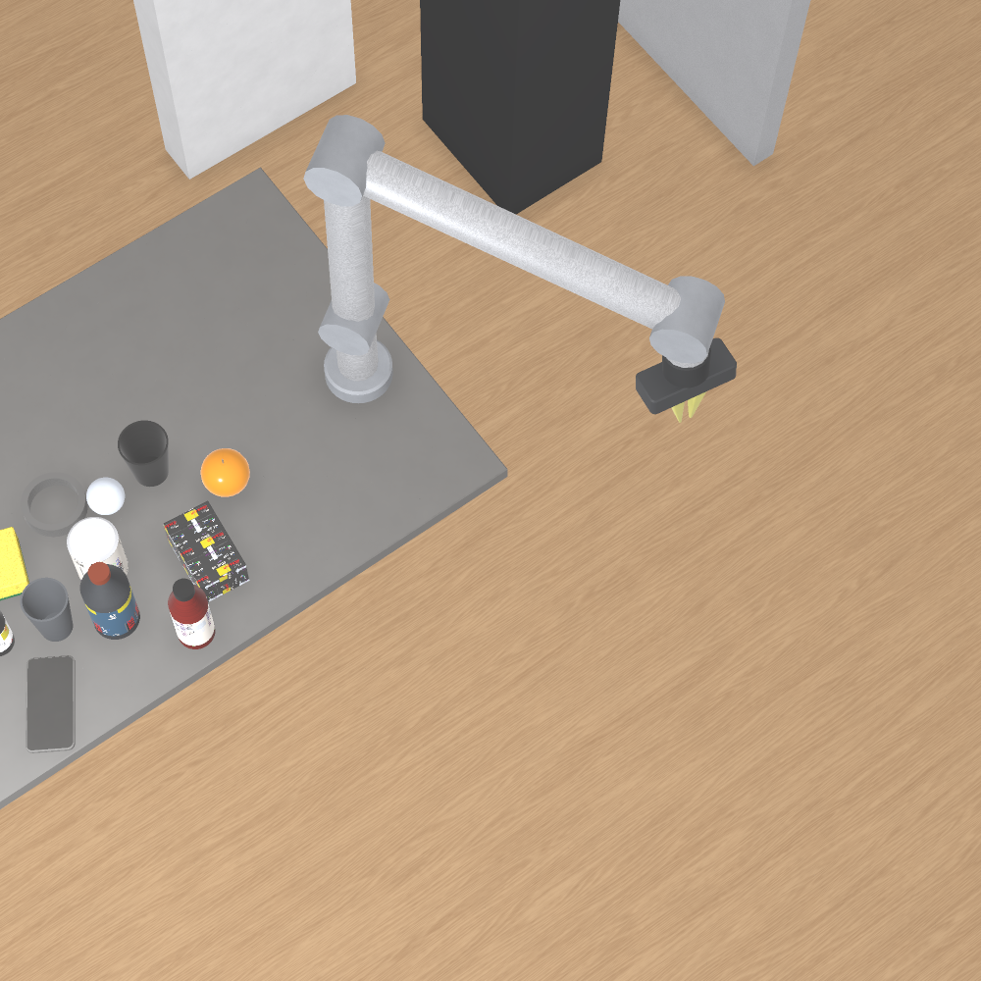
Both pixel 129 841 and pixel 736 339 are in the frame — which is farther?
pixel 736 339

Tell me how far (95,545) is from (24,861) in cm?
102.6

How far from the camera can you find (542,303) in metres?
4.265

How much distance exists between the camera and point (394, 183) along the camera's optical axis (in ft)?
8.738

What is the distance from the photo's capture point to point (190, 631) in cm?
293.9

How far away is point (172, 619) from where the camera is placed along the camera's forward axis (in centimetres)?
302.4

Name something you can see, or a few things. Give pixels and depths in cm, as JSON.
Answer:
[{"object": "can", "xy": [95, 544], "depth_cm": 295.3}, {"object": "cup", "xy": [48, 608], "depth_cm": 300.6}]

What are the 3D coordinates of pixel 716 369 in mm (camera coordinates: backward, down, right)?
(-2869, -169, 315)

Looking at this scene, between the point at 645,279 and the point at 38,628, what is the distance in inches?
39.41

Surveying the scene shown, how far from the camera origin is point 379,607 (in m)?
3.966

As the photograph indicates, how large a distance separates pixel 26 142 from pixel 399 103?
31.66 inches

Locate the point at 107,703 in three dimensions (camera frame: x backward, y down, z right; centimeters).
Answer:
(-296.6, 30.7, -55.1)

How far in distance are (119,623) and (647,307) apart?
2.917 ft

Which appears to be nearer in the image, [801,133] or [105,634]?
[105,634]

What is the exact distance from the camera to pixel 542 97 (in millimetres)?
4035

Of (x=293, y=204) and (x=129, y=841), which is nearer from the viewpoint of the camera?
(x=129, y=841)

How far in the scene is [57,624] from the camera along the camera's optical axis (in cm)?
293.7

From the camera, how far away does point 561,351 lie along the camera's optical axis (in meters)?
4.217
